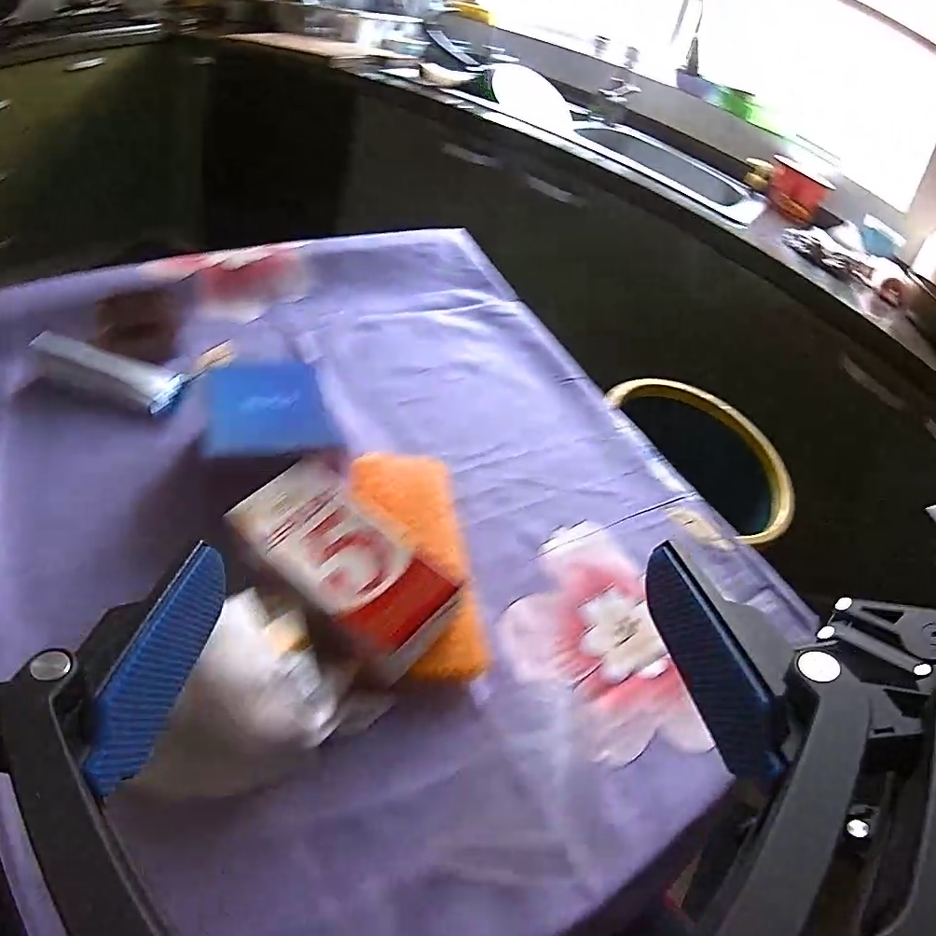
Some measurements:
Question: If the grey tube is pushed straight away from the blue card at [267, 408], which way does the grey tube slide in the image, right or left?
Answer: left

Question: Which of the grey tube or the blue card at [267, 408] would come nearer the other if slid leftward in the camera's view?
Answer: the blue card

